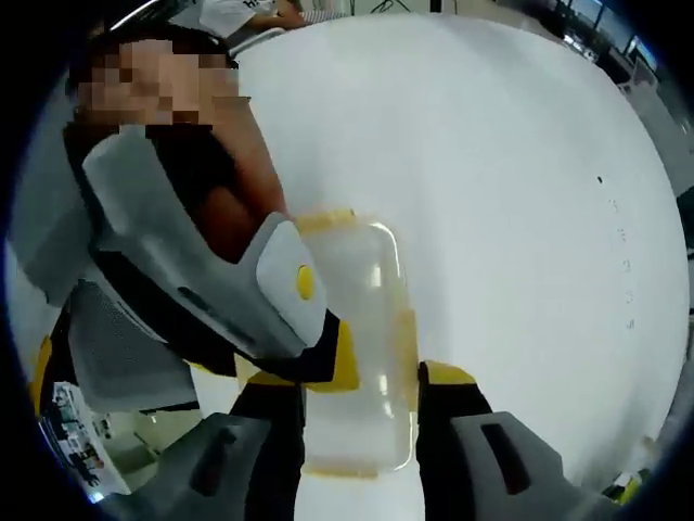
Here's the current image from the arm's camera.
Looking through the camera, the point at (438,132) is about 20.7 cm away.
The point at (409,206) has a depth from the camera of 20.0 cm.
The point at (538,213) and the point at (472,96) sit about 17.1 cm from each other.
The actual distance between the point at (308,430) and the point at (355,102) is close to 36.7 cm.
